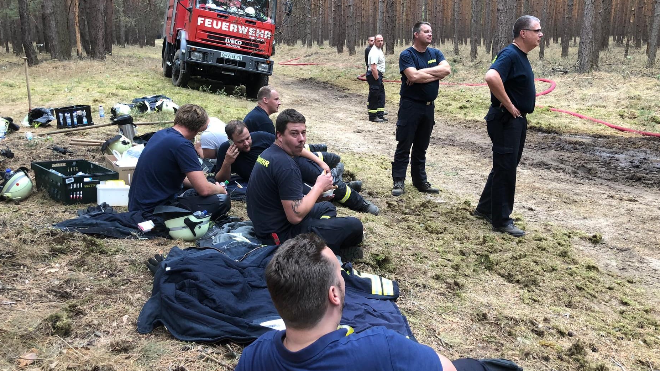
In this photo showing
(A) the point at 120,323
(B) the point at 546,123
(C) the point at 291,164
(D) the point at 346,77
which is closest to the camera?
(A) the point at 120,323

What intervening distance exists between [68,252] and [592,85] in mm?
12988

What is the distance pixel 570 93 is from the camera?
12.6 meters

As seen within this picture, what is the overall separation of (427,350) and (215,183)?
3.91 meters

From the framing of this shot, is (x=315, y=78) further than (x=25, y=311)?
Yes

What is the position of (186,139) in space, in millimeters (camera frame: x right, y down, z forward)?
(-1343, -426, 4601)

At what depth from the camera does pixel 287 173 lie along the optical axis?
146 inches

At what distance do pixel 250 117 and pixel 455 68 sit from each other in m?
14.1

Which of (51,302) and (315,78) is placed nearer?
(51,302)

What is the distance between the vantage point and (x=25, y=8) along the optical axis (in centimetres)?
1807

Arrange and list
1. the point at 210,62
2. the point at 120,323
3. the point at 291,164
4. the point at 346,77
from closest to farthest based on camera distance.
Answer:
the point at 120,323
the point at 291,164
the point at 210,62
the point at 346,77

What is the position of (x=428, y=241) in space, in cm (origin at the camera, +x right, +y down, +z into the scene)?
(98, 56, 491)

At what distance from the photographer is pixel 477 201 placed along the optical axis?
621 cm

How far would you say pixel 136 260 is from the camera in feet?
12.9

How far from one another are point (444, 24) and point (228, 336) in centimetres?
4364

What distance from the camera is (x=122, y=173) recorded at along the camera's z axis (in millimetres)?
5687

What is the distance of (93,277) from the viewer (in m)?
3.62

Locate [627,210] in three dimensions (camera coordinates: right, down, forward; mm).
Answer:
(3474, 295, 5766)

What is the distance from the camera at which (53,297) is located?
3295mm

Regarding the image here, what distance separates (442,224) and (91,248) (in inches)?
136

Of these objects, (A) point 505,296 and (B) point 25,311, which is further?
(A) point 505,296

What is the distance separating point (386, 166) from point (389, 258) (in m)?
3.62

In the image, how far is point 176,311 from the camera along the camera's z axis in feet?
9.85
